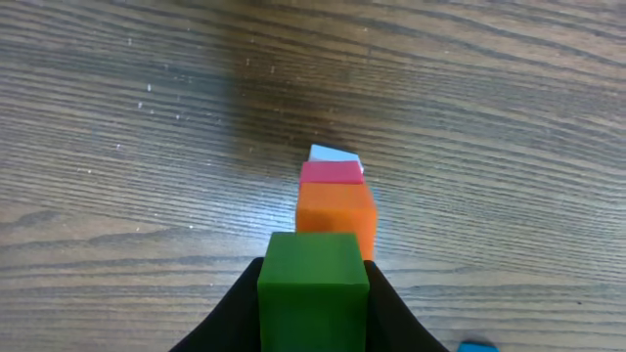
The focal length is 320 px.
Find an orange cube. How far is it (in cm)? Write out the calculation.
Location: (335, 209)
Edge pixels: (295, 220), (376, 222)
Size in pixels = sqrt((376 - 295)^2 + (222 - 220)^2) = 81 px
Real size: about 2.7 cm
Depth = focal length * real size / size in pixels = 320 * 2.7 / 81 = 10.7 cm
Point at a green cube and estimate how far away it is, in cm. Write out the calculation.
Location: (314, 284)
Edge pixels: (258, 292), (368, 292)
Size in pixels = 368 - 258 = 110 px
Real size: about 2.7 cm
Depth = focal length * real size / size in pixels = 320 * 2.7 / 110 = 7.9 cm
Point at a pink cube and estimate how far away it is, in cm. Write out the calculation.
Location: (320, 171)
Edge pixels: (301, 173), (361, 171)
Size in pixels = sqrt((361 - 301)^2 + (173 - 171)^2) = 60 px
Real size: about 2.5 cm
Depth = focal length * real size / size in pixels = 320 * 2.5 / 60 = 13.3 cm
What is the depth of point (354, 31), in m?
0.156
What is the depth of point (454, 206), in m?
0.182
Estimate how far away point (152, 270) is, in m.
0.200
